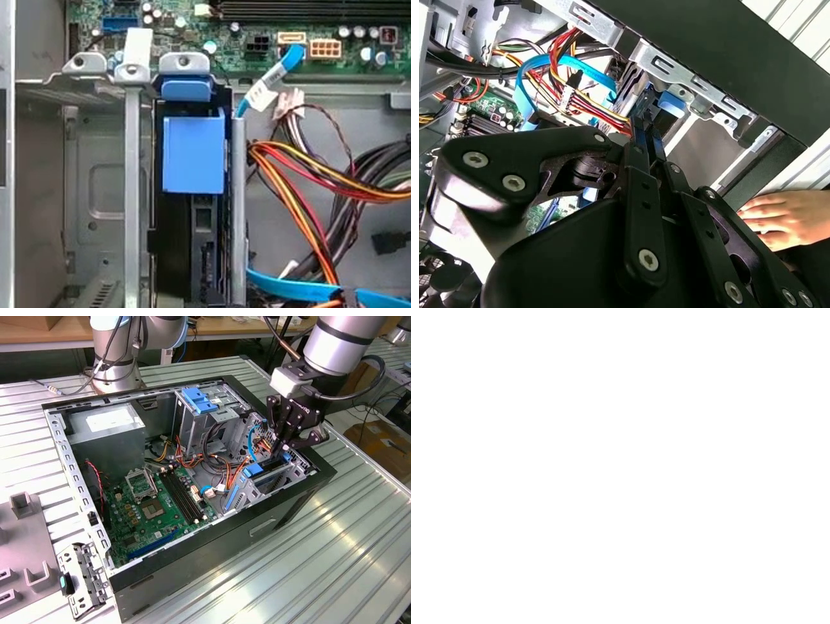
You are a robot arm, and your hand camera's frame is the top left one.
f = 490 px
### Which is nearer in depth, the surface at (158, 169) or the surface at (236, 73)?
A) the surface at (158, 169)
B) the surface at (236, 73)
A

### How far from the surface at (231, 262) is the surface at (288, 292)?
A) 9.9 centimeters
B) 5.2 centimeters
B

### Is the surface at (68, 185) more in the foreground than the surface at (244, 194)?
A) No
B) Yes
A

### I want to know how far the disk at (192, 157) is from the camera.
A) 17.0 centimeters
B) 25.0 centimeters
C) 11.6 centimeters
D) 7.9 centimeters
A

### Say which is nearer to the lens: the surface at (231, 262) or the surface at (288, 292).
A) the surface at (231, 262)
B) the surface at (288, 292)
A

